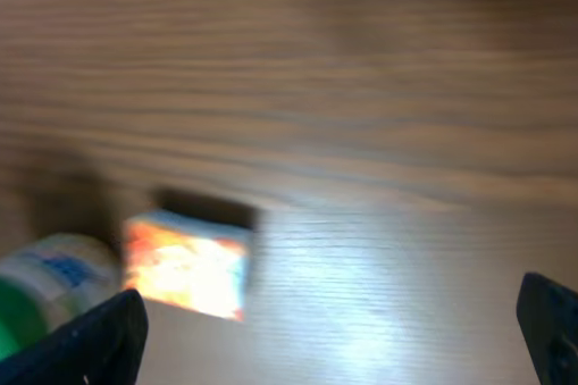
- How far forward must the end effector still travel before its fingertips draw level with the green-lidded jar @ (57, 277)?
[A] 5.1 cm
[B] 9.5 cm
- [B] 9.5 cm
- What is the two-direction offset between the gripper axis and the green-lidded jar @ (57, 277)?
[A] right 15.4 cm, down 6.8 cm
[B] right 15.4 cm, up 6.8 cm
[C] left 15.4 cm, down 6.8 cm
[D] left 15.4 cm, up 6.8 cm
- [C] left 15.4 cm, down 6.8 cm
